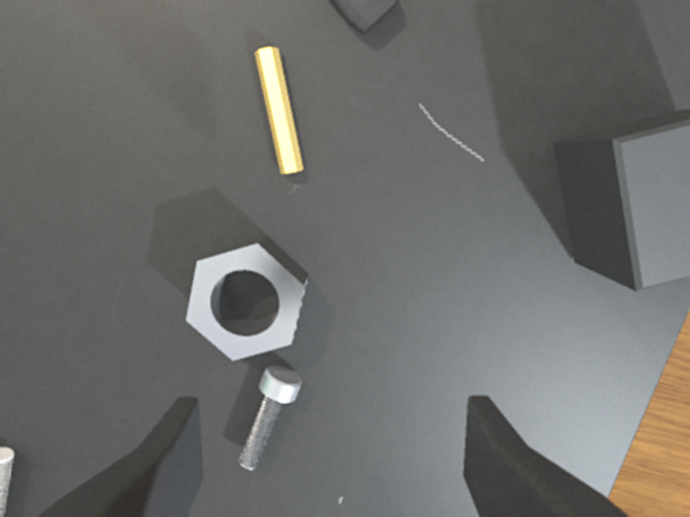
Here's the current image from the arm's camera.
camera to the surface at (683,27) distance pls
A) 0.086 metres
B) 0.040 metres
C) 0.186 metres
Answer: C
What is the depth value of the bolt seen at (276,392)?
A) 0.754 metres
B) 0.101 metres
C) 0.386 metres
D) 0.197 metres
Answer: D
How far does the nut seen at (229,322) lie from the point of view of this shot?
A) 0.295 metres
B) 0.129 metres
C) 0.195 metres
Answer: C
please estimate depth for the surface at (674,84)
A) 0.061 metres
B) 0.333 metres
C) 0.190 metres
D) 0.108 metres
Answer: C
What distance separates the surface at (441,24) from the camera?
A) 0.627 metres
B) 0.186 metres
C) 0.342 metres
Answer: B
